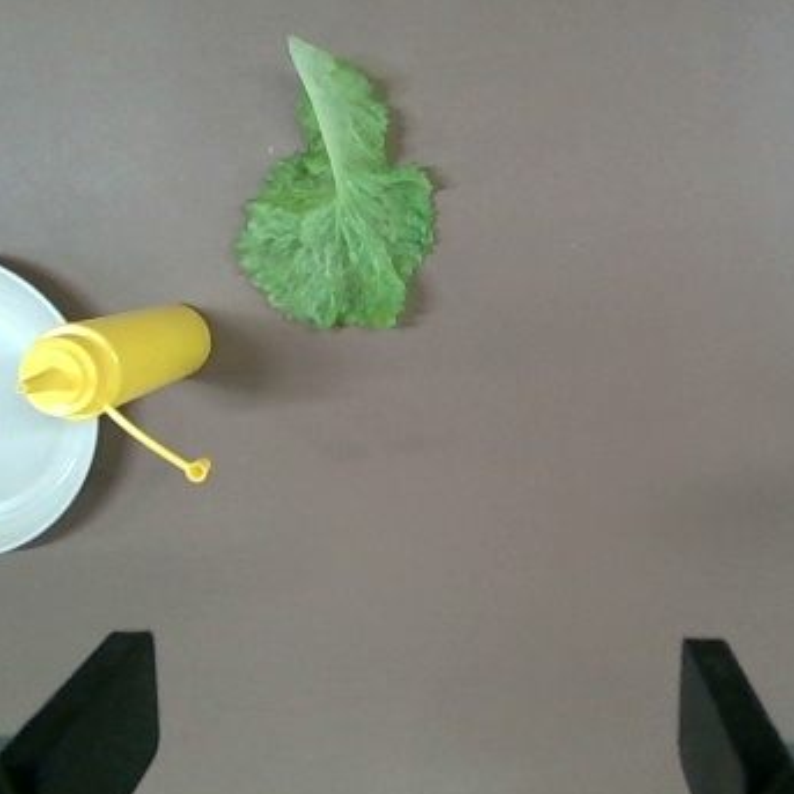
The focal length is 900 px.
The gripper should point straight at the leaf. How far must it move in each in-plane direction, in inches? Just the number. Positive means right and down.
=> [-2.9, -2.9]
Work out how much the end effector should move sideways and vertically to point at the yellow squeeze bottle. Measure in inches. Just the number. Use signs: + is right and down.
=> [-6.8, -0.5]
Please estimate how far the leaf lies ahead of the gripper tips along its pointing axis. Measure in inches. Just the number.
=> 15.3
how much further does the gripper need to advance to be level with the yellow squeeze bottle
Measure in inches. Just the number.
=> 10.2
